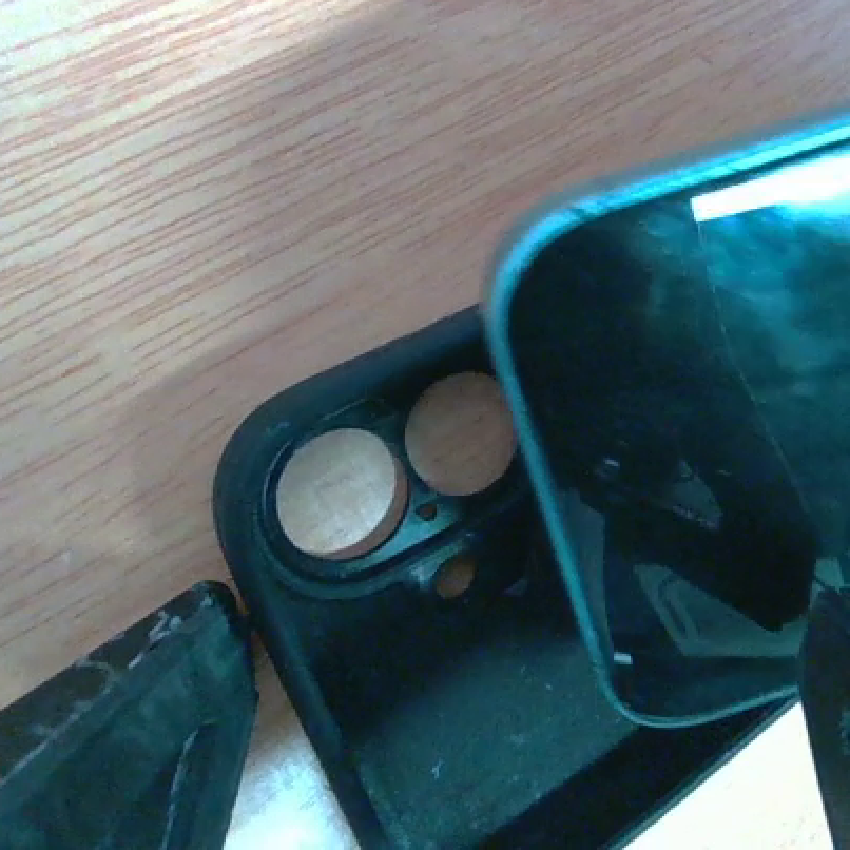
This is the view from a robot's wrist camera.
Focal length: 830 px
> L/R offset to the black phone case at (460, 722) from the tips in millimeters? Positive means right.
-9
